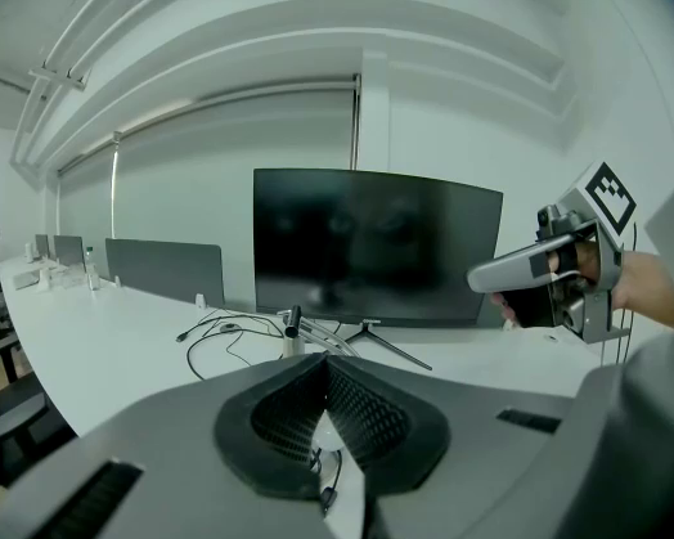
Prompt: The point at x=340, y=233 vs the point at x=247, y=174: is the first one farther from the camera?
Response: no

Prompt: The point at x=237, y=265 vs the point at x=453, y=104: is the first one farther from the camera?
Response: yes

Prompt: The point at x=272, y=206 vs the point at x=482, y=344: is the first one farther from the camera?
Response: no

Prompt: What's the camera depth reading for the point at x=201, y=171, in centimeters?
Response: 80.1

